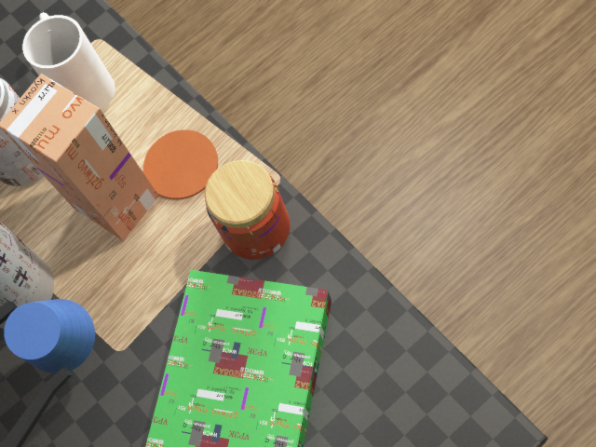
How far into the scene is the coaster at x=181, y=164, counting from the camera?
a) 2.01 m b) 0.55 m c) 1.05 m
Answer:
c) 1.05 m
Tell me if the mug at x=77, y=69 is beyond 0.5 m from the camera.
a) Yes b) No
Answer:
a) Yes
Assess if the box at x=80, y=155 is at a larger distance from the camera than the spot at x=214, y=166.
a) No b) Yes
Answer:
a) No
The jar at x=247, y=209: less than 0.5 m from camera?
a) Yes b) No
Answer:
b) No
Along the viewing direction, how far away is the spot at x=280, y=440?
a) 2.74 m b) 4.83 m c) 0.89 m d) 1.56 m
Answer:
c) 0.89 m
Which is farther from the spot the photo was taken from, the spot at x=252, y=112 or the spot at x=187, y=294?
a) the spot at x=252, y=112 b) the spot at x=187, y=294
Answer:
a) the spot at x=252, y=112
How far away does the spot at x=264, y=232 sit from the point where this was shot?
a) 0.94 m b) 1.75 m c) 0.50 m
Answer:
a) 0.94 m
